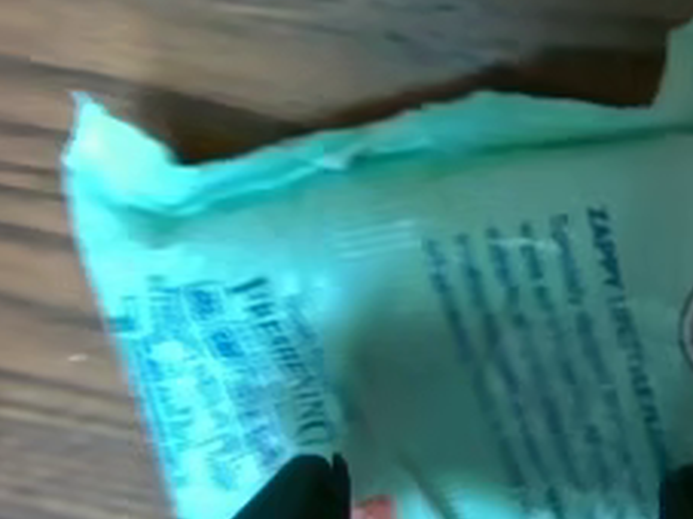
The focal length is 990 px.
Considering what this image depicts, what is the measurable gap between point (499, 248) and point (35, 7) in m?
0.068

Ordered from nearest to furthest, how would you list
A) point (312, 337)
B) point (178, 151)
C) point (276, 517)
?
point (276, 517) < point (312, 337) < point (178, 151)

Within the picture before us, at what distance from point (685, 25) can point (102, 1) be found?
0.070 m

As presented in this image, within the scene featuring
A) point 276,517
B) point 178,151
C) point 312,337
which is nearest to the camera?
point 276,517

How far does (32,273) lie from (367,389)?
0.179 feet

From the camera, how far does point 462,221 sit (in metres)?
0.097

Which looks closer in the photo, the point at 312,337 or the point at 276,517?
the point at 276,517

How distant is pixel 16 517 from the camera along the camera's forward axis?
14.8cm

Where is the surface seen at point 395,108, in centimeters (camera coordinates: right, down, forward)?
(0.6, -1.8, 11.8)

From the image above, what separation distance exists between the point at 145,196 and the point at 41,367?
40mm

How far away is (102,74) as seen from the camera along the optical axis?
0.127 metres

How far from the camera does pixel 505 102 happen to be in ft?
0.328

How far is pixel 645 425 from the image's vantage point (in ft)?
0.319

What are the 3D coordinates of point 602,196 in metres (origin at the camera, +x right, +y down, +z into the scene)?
(0.025, -0.006, 0.092)

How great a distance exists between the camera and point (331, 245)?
102 millimetres

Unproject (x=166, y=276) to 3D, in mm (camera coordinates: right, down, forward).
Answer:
(-18, 1, 108)

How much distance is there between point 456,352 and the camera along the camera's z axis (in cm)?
10.1

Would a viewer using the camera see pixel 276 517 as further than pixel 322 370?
No

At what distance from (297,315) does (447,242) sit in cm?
1.8

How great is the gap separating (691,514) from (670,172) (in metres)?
0.031

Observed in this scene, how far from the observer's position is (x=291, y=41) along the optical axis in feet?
0.391

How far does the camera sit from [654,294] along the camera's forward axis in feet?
0.307

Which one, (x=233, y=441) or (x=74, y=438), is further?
(x=74, y=438)
